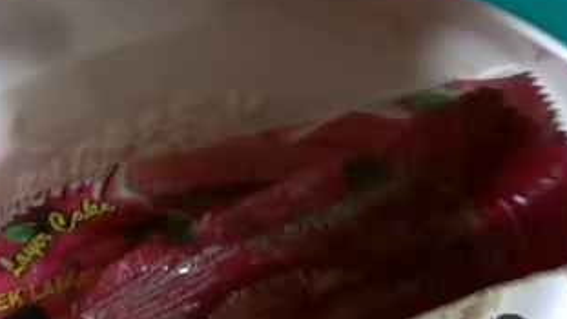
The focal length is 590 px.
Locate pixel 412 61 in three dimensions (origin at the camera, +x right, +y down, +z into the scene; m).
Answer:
(0.022, -0.017, 0.102)

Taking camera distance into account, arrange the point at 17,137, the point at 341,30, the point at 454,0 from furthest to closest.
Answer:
the point at 17,137 > the point at 341,30 > the point at 454,0

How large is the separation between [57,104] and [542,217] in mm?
91

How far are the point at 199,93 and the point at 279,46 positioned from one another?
19 mm

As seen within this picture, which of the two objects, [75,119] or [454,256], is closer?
[454,256]

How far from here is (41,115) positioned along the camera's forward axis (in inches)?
4.70

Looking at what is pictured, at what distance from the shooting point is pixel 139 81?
11.3 centimetres

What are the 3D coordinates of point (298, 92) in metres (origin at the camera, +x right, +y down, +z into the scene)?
(0.003, -0.013, 0.110)

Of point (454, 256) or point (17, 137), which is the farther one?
point (17, 137)

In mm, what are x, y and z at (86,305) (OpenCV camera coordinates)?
(-36, 27, 110)

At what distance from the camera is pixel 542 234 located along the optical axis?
0.092m

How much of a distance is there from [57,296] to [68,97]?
0.038m

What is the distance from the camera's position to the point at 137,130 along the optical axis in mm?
119

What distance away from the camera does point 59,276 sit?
0.368ft

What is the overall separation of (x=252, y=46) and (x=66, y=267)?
54mm

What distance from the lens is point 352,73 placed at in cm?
10.6

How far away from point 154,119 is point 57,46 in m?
0.023

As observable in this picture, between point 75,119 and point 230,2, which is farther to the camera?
point 75,119

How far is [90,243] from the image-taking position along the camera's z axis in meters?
0.111

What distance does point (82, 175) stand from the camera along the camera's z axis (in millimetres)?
126

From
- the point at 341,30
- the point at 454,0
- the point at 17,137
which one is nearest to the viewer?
the point at 454,0

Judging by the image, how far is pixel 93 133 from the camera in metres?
0.121
